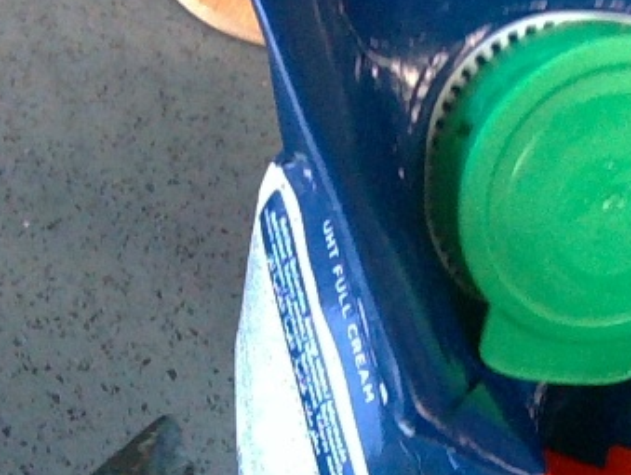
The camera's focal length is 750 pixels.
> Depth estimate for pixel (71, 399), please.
24.3 cm.
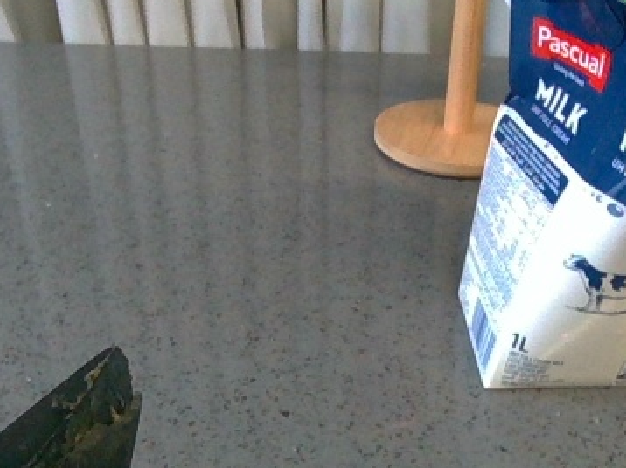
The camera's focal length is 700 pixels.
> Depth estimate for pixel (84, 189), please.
48.0 cm.
